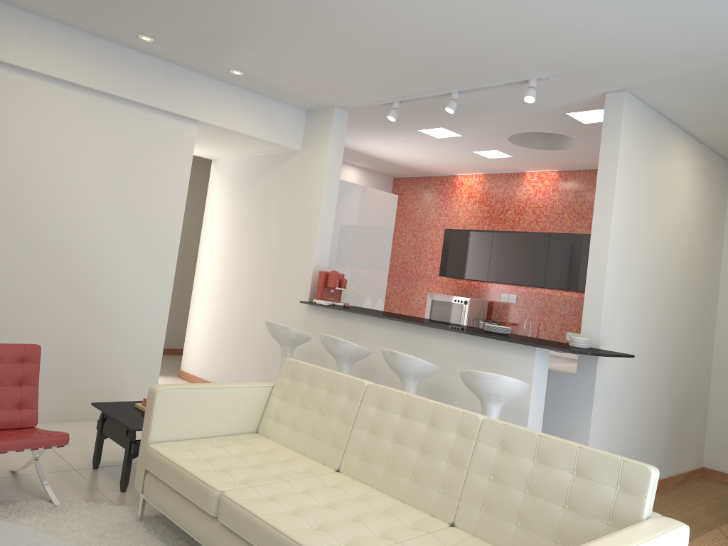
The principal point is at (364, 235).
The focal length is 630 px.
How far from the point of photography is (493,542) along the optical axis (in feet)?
8.70

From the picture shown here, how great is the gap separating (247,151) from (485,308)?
3682 mm

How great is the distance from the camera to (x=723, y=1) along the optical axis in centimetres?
333

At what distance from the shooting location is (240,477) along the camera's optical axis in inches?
123

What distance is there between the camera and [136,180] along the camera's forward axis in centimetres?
556

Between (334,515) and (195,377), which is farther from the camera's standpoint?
(195,377)

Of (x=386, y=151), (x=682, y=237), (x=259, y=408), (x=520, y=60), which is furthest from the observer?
(x=386, y=151)

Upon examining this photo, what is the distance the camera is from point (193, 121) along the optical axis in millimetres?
5908

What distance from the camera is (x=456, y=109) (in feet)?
19.5

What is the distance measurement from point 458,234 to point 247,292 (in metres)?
3.04

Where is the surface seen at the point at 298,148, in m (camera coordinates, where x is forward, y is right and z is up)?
(6.65, -0.69, 0.92)

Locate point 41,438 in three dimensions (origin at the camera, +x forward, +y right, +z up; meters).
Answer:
(3.46, -1.77, -1.11)

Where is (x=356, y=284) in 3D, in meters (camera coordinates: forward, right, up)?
(6.88, -0.08, -0.53)

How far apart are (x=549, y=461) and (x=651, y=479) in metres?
0.41

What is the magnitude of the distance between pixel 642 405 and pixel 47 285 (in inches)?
196

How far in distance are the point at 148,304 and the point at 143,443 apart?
234cm

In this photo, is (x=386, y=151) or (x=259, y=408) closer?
(x=259, y=408)

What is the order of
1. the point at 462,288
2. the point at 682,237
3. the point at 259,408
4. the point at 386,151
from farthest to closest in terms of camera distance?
1. the point at 462,288
2. the point at 386,151
3. the point at 682,237
4. the point at 259,408

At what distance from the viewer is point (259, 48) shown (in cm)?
499

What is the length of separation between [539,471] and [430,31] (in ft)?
9.37

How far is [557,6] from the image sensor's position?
3.64 meters

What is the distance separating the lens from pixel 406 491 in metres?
3.04

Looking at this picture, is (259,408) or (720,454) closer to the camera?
(259,408)
